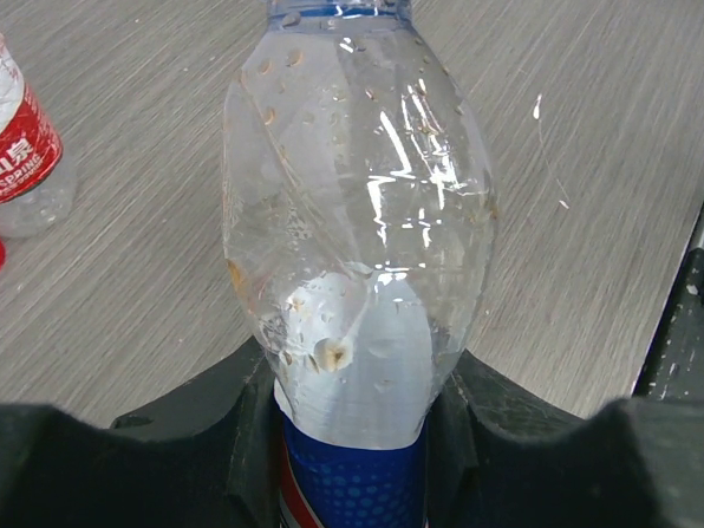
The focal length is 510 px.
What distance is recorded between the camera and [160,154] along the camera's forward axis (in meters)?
0.34

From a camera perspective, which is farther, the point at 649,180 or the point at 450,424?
the point at 649,180

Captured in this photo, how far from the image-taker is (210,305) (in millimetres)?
305

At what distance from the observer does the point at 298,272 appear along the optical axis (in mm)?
82

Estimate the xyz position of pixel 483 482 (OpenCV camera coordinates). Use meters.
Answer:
(0.016, 0.027, 0.062)

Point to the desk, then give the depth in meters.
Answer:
(593, 156), 0.397 meters

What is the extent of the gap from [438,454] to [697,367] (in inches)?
12.98

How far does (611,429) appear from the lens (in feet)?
0.12

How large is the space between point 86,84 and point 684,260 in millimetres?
449

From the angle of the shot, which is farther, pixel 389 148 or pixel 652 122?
pixel 652 122

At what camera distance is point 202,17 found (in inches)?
15.38

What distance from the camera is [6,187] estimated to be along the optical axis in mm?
254

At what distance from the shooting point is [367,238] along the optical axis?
78 millimetres

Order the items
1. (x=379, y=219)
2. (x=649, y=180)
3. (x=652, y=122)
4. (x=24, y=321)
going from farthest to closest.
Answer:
(x=652, y=122) > (x=649, y=180) > (x=24, y=321) > (x=379, y=219)

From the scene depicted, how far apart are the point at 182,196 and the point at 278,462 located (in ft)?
0.83

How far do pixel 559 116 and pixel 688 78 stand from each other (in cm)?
15.2

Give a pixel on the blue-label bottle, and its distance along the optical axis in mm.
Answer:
(357, 216), 78 mm

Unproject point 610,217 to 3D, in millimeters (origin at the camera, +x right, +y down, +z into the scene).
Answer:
(193, -35, 377)

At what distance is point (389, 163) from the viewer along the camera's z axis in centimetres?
8.0
